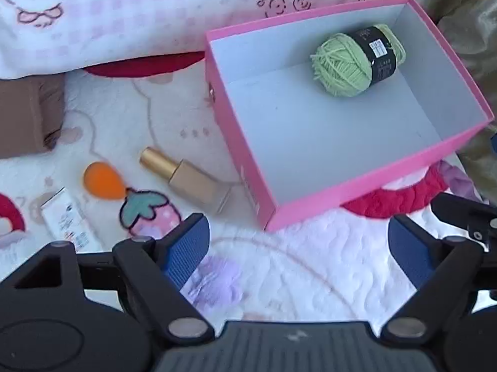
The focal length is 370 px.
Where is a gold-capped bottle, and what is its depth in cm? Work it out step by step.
Location: (187, 185)
Endpoints: (175, 192), (191, 163)
Apparent size = √((191 − 175)² + (192 − 163)²) = 33 px
Physical size ≈ 3.6 cm
Distance from the camera = focal length × physical size ÷ apparent size = 370 × 3.6 ÷ 33 = 40.4 cm
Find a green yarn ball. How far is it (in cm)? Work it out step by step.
Location: (357, 60)
Endpoints: (342, 33), (371, 85)
Apparent size = √((371 − 342)² + (85 − 33)²) = 60 px
Physical size ≈ 7.6 cm
Distance from the camera = focal length × physical size ÷ apparent size = 370 × 7.6 ÷ 60 = 46.9 cm
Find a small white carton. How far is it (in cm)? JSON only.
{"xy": [67, 225], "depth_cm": 34.2}
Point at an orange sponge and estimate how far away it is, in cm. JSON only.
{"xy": [102, 180], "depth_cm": 36.3}
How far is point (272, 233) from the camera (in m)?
0.402
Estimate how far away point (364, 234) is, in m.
0.419
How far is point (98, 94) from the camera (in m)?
0.428
